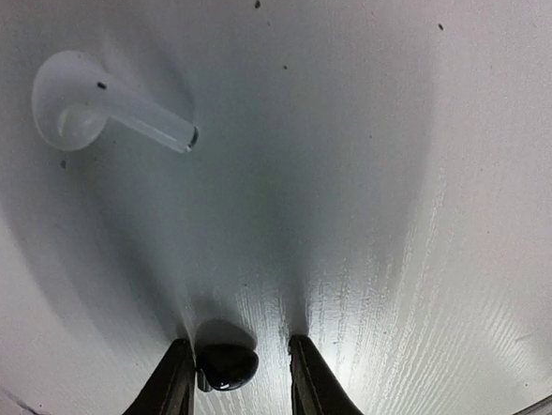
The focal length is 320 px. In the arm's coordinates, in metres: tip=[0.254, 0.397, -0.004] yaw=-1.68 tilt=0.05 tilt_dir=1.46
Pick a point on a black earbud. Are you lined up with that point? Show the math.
Black earbud: at (227, 365)
Going straight down, the gripper lands at: (243, 354)
Error right in the image ≈ -0.005 m
Error up in the image ≈ 0.001 m
Image right, in the arm's axes = (cos(yaw), sin(yaw)) = (cos(-1.68), sin(-1.68)) = (-0.109, -0.994)
Image up, in the arm's axes = (-sin(yaw), cos(yaw)) = (0.994, -0.109)
Move = error right · image right + error up · image up = -0.005 · (-0.109, -0.994) + 0.001 · (0.994, -0.109) = (0.002, 0.005) m
Target = tip + move = (0.254, 0.397) + (0.002, 0.005) = (0.256, 0.402) m
Length of the move = √(0.002² + 0.005²) = 0.005 m
Lined up (within 0.02 m)? 0.005 < 0.02, so yes
